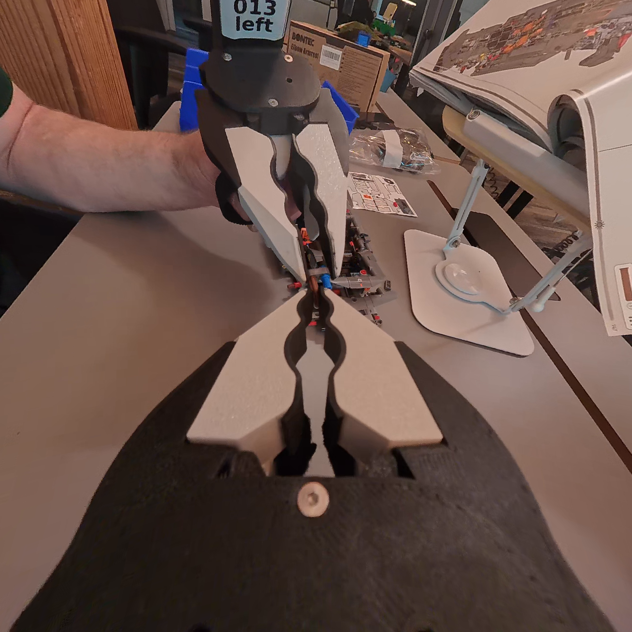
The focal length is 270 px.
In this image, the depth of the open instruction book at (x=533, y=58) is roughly 10.4 inches.
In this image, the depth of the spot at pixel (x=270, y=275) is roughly 12.8 inches.
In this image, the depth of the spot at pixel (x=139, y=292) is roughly 10.6 inches.
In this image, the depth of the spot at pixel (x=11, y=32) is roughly 17.4 inches.
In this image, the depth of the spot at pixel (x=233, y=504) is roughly 1.9 inches.
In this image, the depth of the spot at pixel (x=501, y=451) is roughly 2.4 inches.
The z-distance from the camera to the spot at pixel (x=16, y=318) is 8.9 inches.
